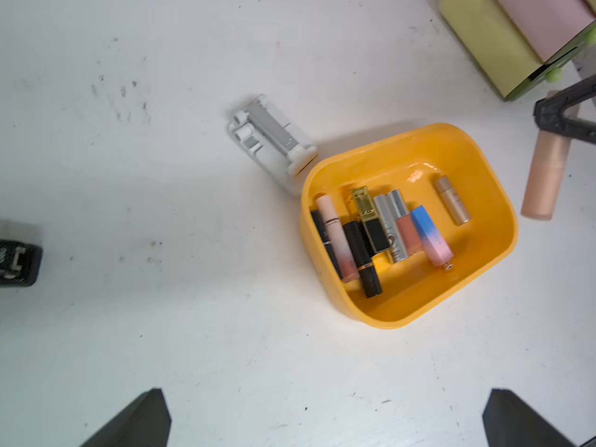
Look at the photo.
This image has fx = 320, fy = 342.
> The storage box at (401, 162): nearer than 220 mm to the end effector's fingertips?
no
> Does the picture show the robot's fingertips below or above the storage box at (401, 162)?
below
